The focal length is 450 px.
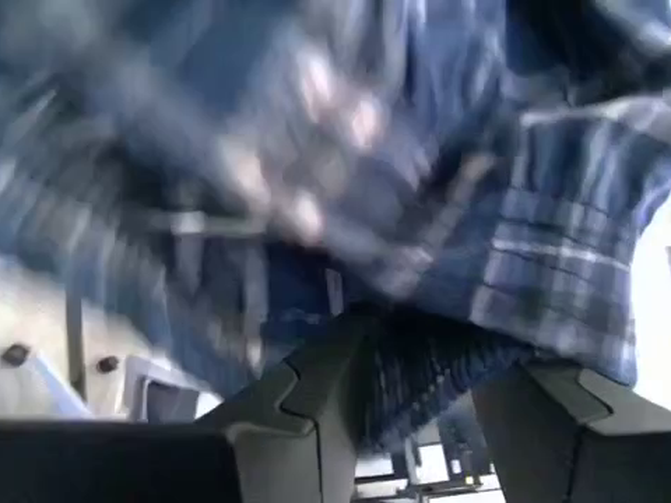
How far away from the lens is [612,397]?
0.060 metres

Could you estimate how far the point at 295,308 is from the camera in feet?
0.354

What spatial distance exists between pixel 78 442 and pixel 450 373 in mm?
69

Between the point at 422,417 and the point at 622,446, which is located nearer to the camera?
the point at 622,446

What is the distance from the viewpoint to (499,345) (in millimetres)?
82

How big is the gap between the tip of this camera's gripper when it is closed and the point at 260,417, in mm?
57

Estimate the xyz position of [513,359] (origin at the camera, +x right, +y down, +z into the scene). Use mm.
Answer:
(31, 19, 78)

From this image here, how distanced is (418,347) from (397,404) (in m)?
0.012

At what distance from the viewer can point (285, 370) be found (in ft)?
0.234

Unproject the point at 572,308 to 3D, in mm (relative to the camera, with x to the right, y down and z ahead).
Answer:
(43, 10, 80)

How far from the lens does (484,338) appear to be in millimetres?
90

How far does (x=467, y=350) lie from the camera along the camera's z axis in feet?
0.289

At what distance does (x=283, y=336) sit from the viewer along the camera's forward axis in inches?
4.25

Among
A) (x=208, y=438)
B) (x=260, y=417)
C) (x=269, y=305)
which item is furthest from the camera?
(x=269, y=305)

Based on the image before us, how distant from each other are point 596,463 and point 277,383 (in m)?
0.043

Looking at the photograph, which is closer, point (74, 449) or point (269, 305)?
point (74, 449)

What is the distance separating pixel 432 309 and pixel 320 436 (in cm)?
3.8

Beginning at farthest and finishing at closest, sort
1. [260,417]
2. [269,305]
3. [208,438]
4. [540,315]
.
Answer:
[269,305] → [540,315] → [260,417] → [208,438]

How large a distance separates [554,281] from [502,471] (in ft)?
0.122

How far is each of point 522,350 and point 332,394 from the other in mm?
35

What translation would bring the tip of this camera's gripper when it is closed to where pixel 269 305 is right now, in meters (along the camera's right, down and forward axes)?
(-0.034, -0.006, 0.001)

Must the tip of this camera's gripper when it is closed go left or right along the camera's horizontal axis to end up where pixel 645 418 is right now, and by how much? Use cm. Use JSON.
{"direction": "right", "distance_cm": 2.1}

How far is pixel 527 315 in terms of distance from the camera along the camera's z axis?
82mm

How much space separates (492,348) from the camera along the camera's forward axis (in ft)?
0.275

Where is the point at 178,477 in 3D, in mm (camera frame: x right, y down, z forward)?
(-12, 18, 37)

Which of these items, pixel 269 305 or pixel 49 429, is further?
pixel 269 305
